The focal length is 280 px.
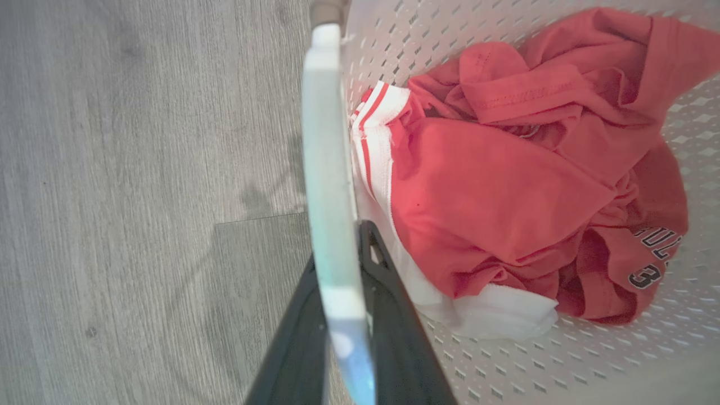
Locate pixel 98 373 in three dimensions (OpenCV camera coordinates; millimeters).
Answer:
(-236, 162, 234)

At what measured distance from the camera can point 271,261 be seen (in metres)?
0.25

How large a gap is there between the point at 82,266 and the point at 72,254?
0.55 inches

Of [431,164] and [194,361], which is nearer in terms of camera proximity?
[431,164]

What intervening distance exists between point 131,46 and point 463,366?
1.190 feet

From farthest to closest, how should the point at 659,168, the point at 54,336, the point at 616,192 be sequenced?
the point at 54,336
the point at 659,168
the point at 616,192

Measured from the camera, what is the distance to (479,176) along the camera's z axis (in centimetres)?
17.2

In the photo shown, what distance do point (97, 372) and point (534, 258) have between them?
1.224 ft

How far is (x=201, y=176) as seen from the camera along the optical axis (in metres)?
0.24

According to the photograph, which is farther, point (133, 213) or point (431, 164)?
point (133, 213)

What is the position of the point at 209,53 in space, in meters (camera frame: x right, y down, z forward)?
(-0.134, -0.127, 0.244)

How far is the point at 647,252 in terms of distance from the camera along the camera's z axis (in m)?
0.18

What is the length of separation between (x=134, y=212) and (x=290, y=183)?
0.455ft

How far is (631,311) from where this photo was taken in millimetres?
166

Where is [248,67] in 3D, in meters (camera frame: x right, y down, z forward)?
(-0.099, -0.115, 0.247)

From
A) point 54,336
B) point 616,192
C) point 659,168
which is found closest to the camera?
point 616,192

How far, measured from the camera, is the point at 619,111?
166 millimetres

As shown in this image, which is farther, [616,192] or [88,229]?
[88,229]

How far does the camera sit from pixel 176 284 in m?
0.24

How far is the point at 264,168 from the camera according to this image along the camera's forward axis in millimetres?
248

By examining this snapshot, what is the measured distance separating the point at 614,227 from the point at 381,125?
0.18 meters

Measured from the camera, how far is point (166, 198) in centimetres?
24.0

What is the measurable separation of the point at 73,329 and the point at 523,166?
15.32 inches
